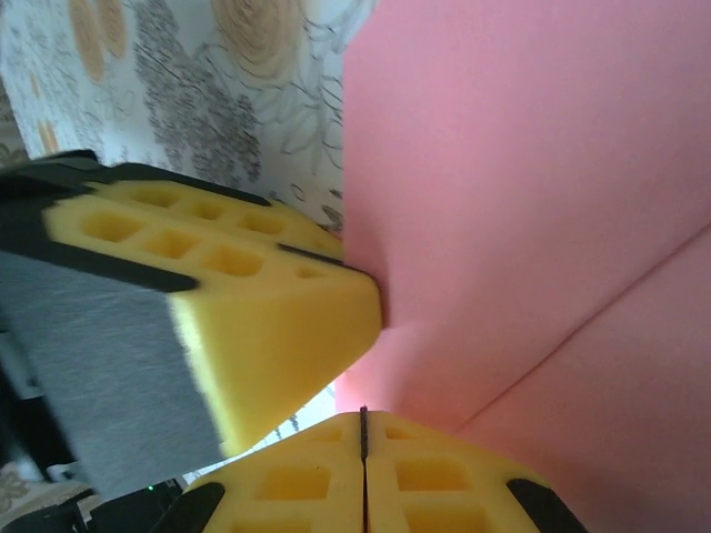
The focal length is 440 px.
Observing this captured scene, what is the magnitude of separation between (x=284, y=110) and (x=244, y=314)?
2.14 inches

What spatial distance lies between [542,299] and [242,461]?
0.05 m

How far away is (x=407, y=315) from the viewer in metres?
0.09

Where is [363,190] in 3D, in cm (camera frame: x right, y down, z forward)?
(0.1, -1.6, 8.9)

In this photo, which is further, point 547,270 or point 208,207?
point 208,207

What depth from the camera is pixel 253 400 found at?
7.6 cm

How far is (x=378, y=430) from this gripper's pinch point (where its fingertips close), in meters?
0.01

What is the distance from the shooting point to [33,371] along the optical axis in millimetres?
74

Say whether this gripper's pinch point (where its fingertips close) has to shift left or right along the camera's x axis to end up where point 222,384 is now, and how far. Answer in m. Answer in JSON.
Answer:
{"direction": "left", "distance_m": 0.024}

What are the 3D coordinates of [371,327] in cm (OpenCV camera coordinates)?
(0.3, 1.3, 9.1)

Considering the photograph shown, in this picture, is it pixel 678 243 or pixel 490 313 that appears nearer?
pixel 678 243

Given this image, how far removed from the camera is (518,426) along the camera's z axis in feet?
0.26

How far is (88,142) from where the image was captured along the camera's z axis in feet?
0.83

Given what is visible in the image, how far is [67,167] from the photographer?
0.10 metres

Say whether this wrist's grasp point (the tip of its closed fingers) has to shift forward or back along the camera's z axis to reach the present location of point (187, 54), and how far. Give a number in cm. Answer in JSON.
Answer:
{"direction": "forward", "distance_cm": 3.6}

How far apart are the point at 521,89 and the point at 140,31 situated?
145 millimetres

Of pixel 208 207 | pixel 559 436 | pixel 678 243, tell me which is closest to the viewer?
pixel 678 243

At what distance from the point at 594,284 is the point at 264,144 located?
0.278 feet

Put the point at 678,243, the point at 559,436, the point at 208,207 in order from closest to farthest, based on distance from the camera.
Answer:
the point at 678,243 < the point at 559,436 < the point at 208,207

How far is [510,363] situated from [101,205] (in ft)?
0.27

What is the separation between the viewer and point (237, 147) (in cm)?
12.4

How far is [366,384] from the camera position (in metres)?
0.11

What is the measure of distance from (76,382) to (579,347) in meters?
0.08

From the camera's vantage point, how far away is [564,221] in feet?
0.20

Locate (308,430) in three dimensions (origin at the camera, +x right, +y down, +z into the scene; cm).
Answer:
(-0.9, 3.0, 8.0)

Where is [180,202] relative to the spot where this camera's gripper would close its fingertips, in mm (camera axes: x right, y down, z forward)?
(-41, -50, 3)

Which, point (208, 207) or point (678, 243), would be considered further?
point (208, 207)
